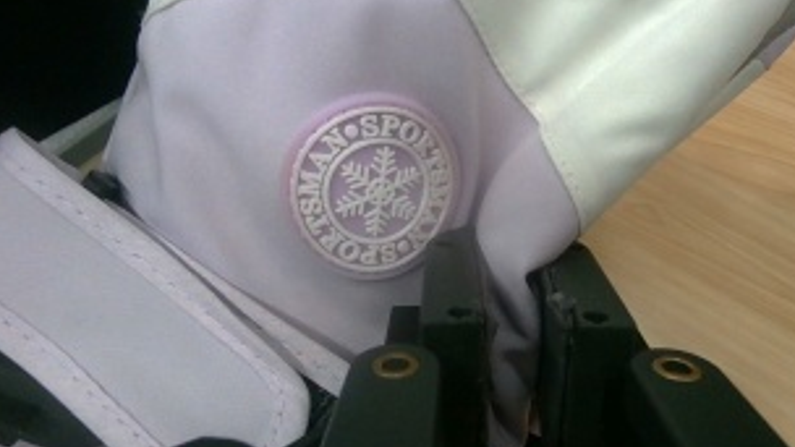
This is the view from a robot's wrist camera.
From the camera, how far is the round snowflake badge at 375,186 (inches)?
3.6 inches
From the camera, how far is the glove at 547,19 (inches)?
3.6 inches
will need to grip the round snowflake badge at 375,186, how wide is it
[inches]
1.1 inches
